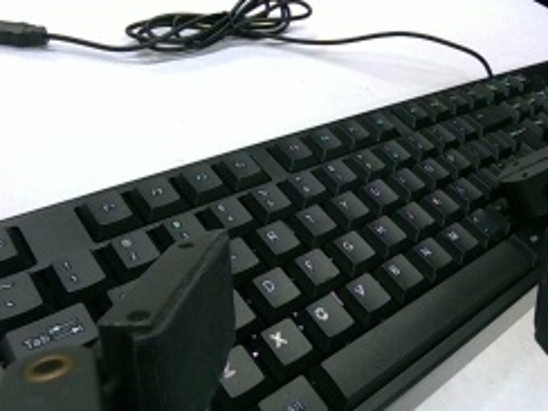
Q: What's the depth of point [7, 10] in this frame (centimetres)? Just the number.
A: 33.1
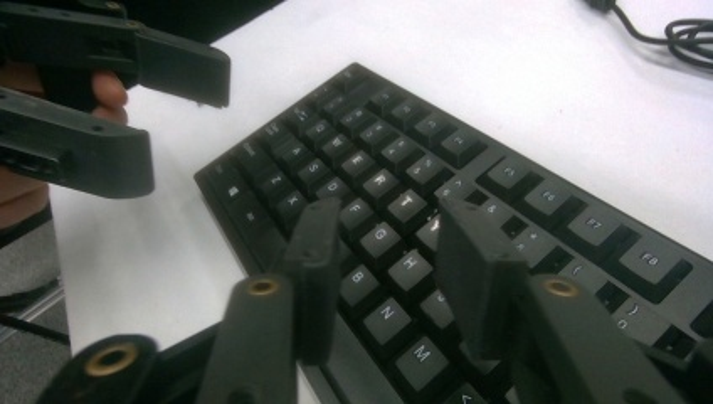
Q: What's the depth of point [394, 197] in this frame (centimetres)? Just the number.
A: 16.8
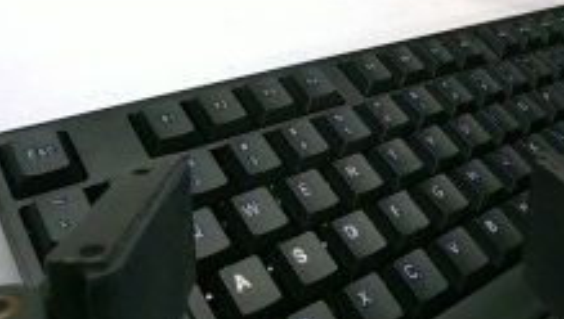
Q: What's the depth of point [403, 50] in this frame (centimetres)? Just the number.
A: 23.1
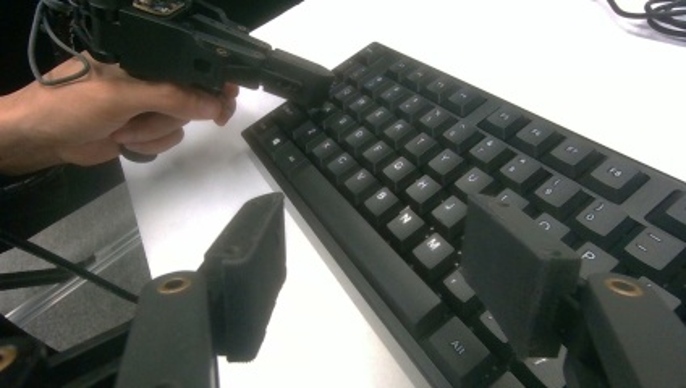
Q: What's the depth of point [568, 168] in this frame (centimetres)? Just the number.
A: 15.5
